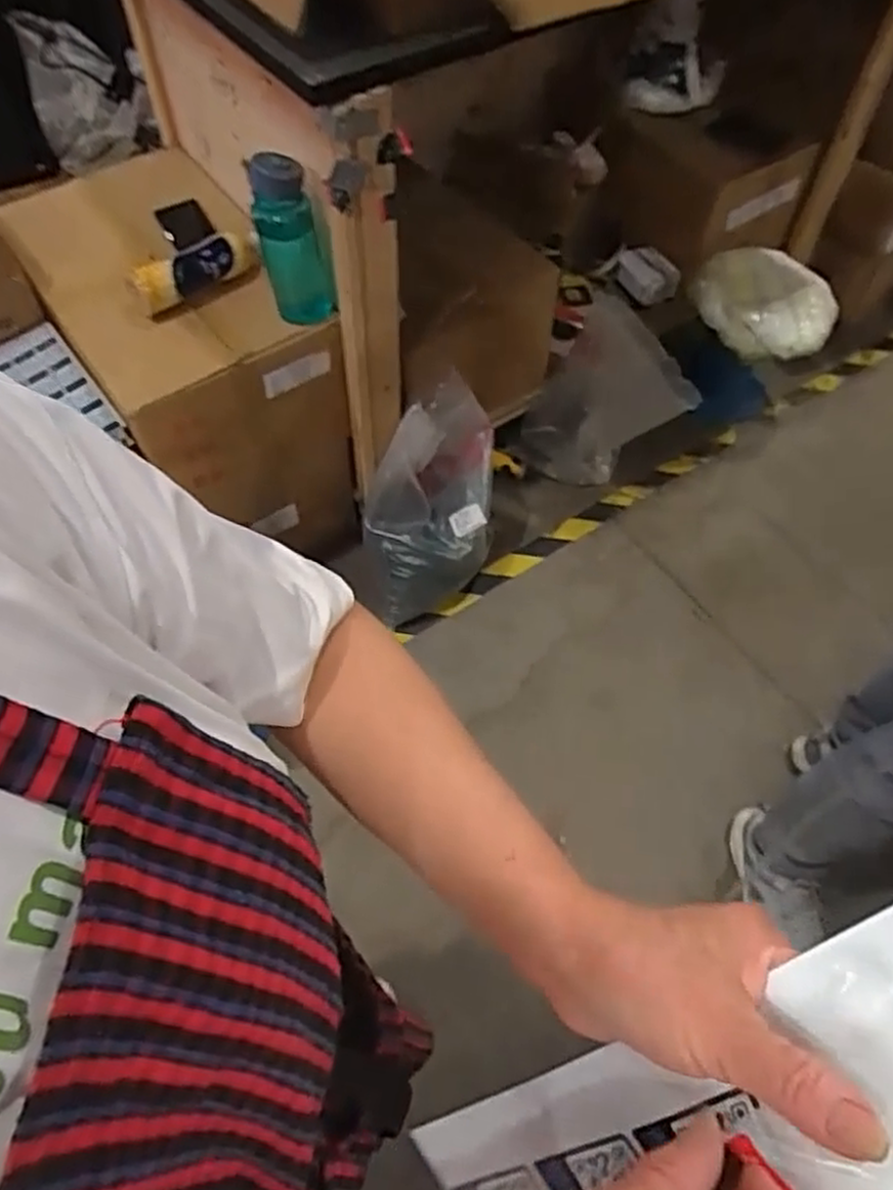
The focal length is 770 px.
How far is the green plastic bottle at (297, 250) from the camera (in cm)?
107.8
